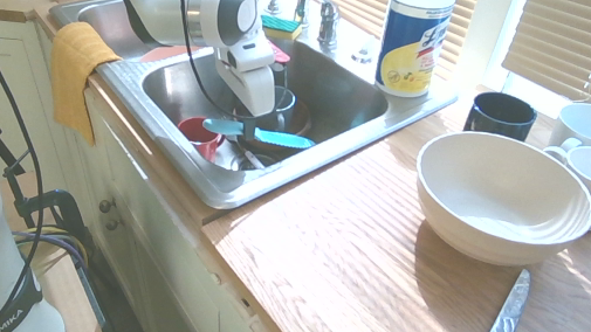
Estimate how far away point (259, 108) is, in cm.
74.4
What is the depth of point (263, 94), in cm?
73.7
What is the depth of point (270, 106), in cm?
75.1
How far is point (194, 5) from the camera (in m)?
0.64
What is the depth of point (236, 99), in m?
0.86
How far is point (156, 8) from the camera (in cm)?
65.9
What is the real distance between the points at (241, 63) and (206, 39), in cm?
8.5
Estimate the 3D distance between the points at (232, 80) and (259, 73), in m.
0.10
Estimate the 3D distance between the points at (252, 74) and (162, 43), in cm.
14.6
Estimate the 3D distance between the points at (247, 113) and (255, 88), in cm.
11.1
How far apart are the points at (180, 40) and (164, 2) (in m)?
0.06
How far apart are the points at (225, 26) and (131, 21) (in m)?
0.14
